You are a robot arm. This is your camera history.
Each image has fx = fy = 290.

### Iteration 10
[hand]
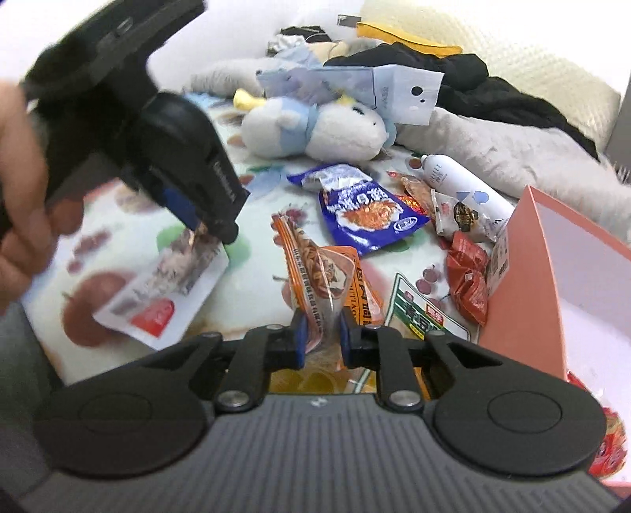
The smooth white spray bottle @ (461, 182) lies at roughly 0.40m from the camera.
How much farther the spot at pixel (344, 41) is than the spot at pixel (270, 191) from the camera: 0.81m.

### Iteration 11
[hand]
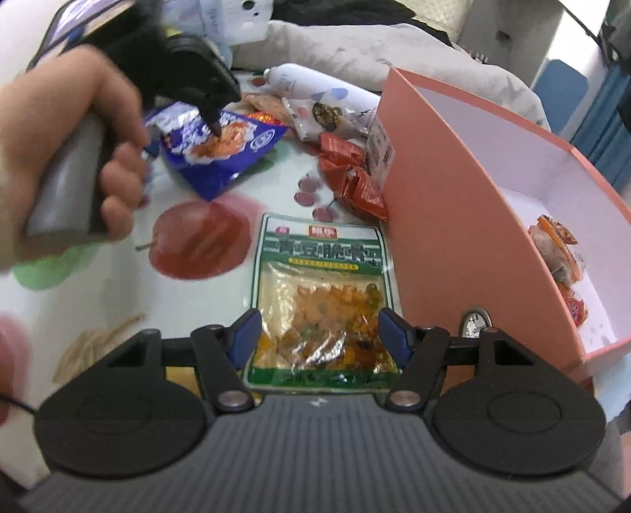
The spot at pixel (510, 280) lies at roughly 0.10m from the camera.
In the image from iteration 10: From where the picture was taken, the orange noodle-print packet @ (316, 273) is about 0.14m away.

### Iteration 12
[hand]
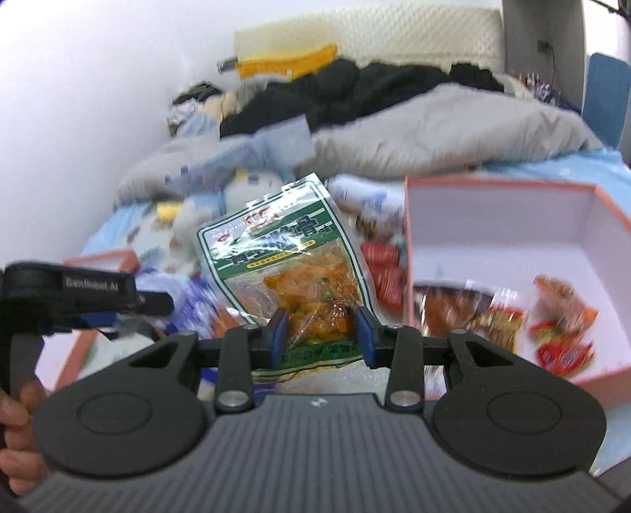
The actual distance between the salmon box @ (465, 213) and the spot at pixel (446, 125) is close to 0.34m.
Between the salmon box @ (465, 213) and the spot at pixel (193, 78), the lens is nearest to the salmon box @ (465, 213).
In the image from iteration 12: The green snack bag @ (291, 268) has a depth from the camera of 0.16m.
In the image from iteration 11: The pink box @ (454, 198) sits 0.15m from the camera.
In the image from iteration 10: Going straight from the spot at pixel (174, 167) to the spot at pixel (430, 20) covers 1.93m.
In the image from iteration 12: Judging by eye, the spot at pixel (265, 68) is 1.59m from the camera.
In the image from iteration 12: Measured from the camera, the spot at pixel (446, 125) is 0.61m away.
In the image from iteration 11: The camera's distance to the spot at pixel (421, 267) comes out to 0.19m.
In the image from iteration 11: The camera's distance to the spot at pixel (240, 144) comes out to 0.28m.
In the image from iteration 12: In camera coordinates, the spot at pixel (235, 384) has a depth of 0.06m.
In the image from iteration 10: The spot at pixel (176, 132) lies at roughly 0.11m from the camera.
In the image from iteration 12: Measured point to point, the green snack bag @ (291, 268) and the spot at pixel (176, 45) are 2.27m apart.
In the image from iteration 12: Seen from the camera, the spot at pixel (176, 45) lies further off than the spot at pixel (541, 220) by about 1.21m.
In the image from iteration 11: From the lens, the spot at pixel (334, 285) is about 0.21m away.
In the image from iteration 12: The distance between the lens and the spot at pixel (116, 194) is 0.83m.
